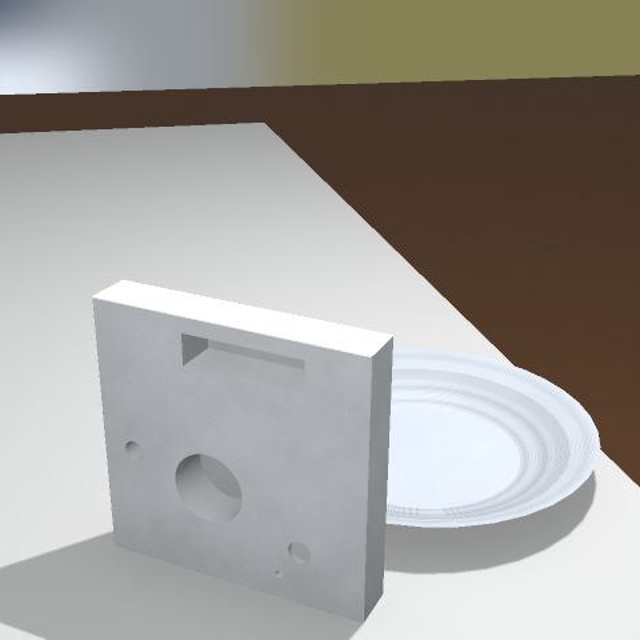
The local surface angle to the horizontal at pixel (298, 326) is 0 degrees.
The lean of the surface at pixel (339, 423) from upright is 0 degrees.
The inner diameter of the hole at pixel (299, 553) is 1.2cm.
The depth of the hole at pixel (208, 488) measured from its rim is 2.3cm.
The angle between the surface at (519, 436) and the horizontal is 20 degrees.
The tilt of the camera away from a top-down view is 66 degrees.
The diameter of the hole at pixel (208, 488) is 3.7cm.
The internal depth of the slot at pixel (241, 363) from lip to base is 2.2cm.
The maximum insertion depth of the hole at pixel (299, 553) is 0.3cm.
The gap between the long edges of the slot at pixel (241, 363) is 1.7cm.
